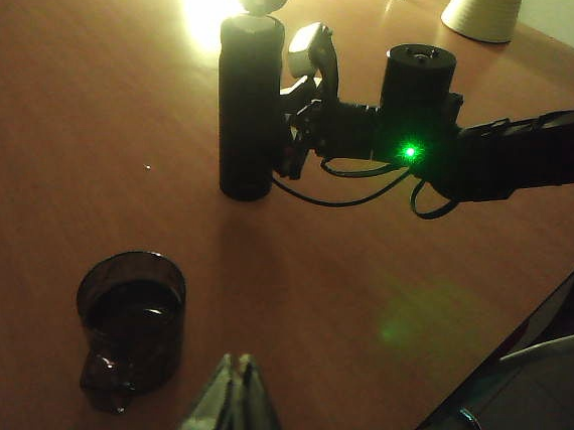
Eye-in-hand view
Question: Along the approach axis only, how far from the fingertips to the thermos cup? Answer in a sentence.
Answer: Depth-wise, along the approach, the thermos cup lies in front of the fingers by 38.1 cm.

